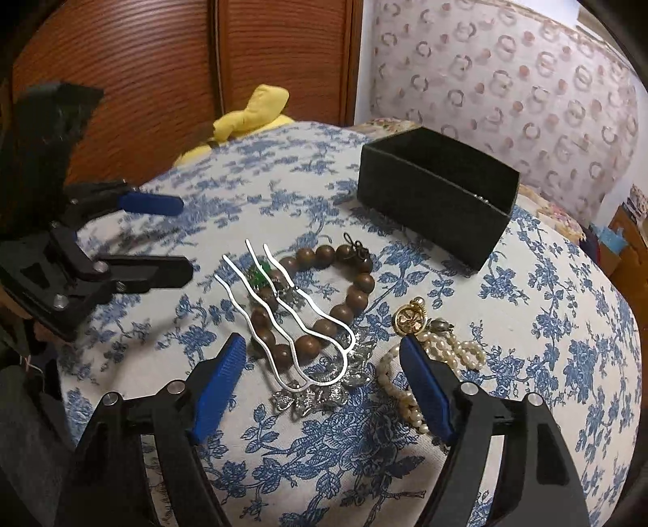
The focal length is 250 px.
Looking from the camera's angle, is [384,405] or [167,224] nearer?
[384,405]

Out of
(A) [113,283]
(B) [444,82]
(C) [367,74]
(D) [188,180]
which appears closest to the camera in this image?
(A) [113,283]

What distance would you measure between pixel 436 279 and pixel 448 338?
0.047m

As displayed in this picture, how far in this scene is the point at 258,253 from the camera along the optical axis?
0.597 ft

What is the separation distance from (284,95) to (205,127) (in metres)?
0.240

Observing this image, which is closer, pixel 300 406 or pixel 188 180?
pixel 300 406

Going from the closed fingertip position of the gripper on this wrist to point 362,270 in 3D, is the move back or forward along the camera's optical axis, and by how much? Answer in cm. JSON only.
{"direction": "forward", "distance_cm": 3.2}

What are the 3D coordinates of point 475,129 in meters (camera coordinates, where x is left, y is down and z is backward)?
(-1.187, -1.120, -1.438)

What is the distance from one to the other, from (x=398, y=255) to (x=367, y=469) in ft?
0.477

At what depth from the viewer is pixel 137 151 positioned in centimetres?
56.0

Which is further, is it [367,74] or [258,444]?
[367,74]

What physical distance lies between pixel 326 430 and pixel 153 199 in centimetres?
20.7

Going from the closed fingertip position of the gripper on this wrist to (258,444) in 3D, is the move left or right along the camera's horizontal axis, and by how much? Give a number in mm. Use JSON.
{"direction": "left", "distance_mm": 33}

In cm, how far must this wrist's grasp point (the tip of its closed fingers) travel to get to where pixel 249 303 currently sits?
5.6

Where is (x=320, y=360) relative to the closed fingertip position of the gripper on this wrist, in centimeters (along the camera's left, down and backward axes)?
(0.2, 1.1, -0.1)

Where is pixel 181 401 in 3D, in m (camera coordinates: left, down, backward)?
(0.044, 0.040, -0.062)

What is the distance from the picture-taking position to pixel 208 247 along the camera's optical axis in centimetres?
18.6

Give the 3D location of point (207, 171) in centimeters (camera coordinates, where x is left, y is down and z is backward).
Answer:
(14.7, -13.0, -27.7)

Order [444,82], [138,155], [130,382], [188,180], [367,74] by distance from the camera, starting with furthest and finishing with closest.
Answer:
[367,74], [444,82], [138,155], [188,180], [130,382]

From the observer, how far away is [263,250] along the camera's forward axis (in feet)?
0.604

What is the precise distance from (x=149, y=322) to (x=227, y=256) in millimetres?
78

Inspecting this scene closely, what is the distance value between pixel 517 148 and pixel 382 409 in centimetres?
211.6

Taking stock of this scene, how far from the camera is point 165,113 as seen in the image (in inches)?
22.02

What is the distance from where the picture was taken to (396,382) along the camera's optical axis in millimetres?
122

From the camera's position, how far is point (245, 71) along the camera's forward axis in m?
0.644

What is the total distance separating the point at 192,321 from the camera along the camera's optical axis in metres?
0.143

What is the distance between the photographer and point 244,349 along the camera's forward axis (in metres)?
0.106
